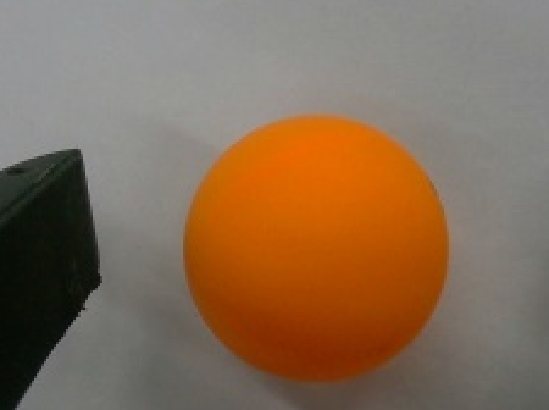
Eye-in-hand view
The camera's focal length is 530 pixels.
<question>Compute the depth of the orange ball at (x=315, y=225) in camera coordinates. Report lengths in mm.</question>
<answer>72mm.</answer>
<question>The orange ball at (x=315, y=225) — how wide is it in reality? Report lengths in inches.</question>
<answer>1.5in.</answer>
